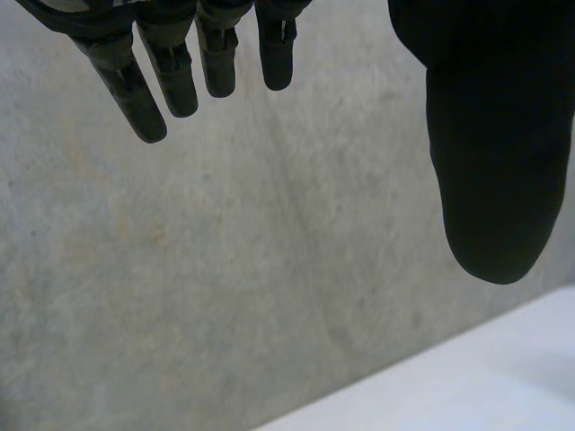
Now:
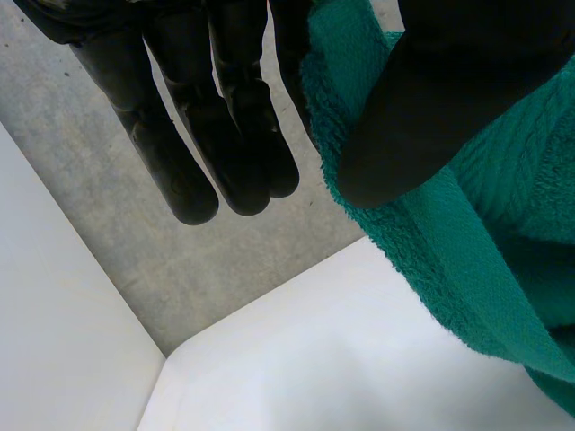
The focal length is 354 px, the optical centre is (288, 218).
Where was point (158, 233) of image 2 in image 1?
[72, 393]
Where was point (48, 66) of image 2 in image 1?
[19, 224]
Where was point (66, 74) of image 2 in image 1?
[33, 233]
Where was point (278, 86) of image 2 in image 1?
[220, 276]
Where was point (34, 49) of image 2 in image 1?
[11, 208]
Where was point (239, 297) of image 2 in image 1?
out of view
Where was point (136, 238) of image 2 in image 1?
[46, 396]
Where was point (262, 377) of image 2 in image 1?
out of view
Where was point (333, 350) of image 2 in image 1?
out of view
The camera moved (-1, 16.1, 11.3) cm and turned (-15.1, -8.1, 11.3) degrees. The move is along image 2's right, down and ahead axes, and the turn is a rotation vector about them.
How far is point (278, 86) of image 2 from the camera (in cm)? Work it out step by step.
Match in image 1: (220, 276)
Lens distortion: small
Corrected for the turn = (220, 276) rotated by (15.1, 8.1, -11.3) degrees = (274, 189)
Shift in y = 189 - 86 = 103 px
Pixels from centre = 189 - 218 = -29 px
Depth = (focal length * move down - pixels from centre * move ahead) / shift = (354 * 16.1 - (-29) * 11.3) / 103 = (5699.4 - (-327.7)) / 103 = 6027.1 / 103 = 58.5 cm
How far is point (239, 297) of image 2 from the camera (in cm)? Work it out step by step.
Match in image 1: out of view, so can't triangulate
Depth ≈ 62.5 cm
